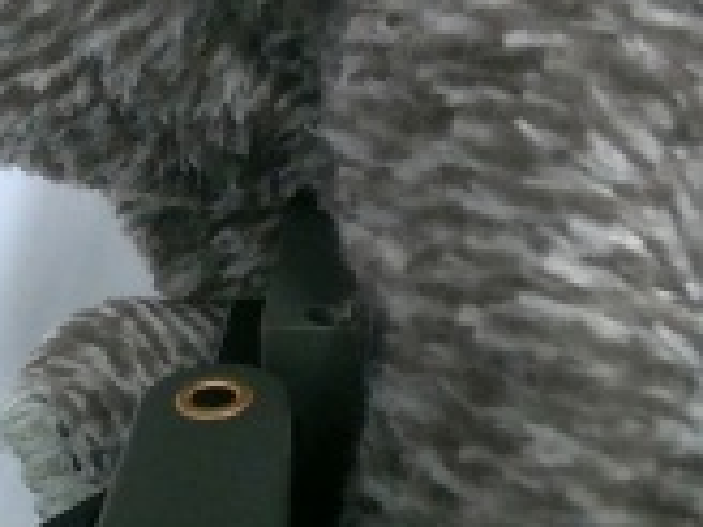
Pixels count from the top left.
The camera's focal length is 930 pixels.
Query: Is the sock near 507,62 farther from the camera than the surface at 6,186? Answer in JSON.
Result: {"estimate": false}
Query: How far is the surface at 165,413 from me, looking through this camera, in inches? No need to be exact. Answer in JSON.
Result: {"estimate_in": 3}
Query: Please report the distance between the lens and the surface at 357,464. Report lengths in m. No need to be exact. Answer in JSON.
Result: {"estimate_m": 0.08}
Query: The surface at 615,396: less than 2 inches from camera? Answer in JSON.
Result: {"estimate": false}
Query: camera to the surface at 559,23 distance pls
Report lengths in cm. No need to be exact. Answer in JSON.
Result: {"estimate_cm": 7}
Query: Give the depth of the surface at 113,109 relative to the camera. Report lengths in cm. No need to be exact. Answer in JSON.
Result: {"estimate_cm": 10}
